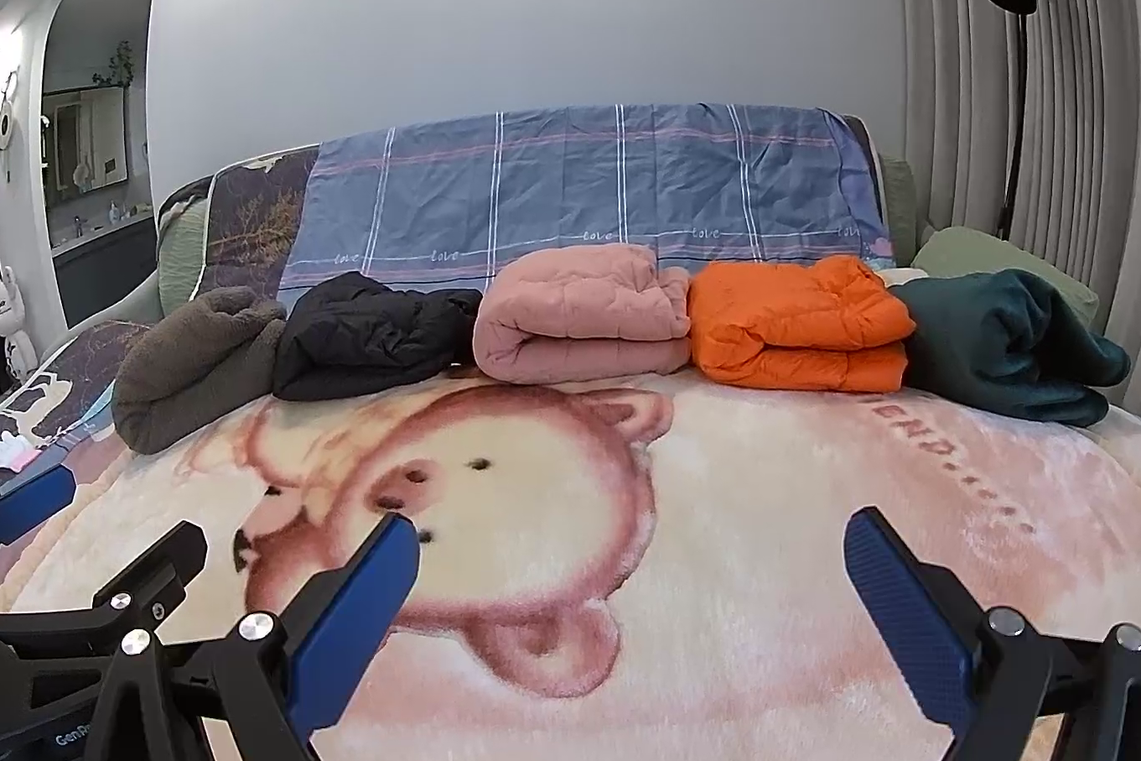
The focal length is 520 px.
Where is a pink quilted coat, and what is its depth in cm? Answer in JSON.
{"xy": [584, 314], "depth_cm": 46.5}
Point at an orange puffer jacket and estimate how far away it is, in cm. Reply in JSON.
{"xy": [798, 322], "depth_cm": 44.7}
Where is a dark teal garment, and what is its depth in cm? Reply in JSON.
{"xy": [1012, 343], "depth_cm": 38.4}
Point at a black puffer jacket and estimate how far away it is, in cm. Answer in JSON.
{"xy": [366, 335], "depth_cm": 45.6}
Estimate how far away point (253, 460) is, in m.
0.349
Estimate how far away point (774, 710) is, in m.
0.185
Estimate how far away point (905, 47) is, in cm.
127.6
